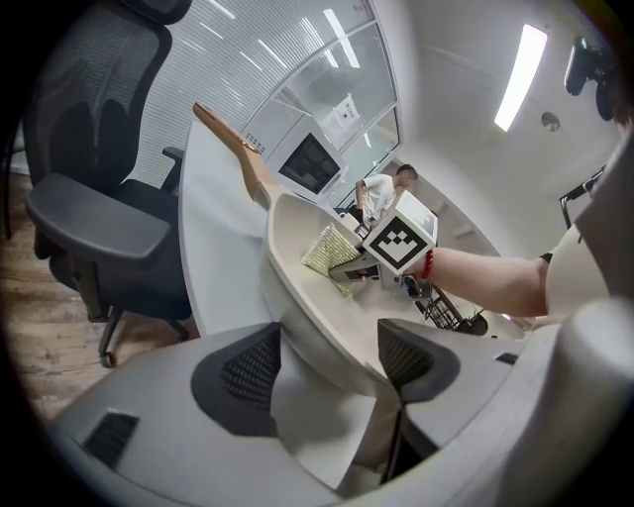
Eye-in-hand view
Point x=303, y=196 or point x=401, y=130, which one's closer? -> point x=303, y=196
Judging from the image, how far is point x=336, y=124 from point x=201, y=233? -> 184.8 centimeters
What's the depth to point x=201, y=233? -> 15.2 centimeters
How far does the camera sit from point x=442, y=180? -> 210.8 centimeters
